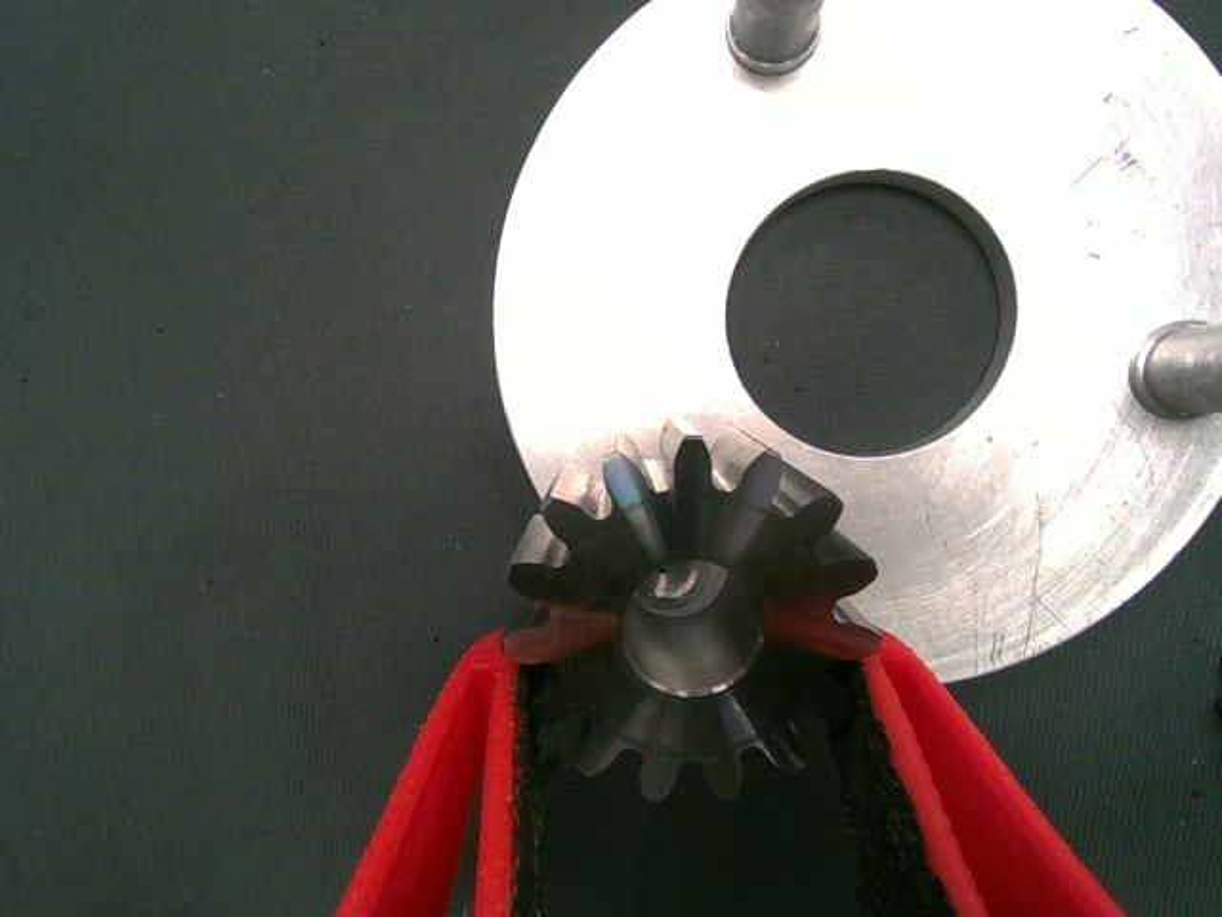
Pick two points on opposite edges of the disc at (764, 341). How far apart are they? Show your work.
Actual size ≈ 11.9 cm
Endpoints: (495, 341), (1142, 341)
Size in the image = 1142 − 495 = 647 px
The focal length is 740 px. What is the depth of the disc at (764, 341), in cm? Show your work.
Depth = focal length × actual size / size in the image = 740 × 11.9 / 647 = 13.6 cm
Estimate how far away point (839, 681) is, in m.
0.084
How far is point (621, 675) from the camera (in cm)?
8.3
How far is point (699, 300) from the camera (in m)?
0.138
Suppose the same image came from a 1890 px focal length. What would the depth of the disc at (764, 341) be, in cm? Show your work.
Depth = focal length × actual size / size in the image = 1890 × 11.9 / 647 = 34.8 cm
